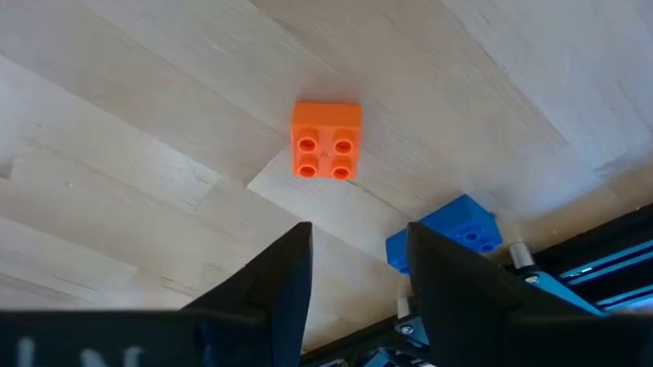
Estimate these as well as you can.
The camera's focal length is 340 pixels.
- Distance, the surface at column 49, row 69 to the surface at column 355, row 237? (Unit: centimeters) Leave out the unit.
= 19.7
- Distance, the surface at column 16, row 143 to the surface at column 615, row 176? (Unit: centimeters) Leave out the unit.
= 34.8
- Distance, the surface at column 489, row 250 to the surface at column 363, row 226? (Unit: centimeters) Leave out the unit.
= 8.0
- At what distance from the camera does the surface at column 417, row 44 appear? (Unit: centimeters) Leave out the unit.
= 14.7
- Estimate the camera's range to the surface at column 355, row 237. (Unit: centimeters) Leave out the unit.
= 24.3
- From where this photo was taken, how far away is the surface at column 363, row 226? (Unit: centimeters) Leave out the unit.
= 23.4
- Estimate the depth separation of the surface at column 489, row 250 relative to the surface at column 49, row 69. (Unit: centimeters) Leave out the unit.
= 4.2
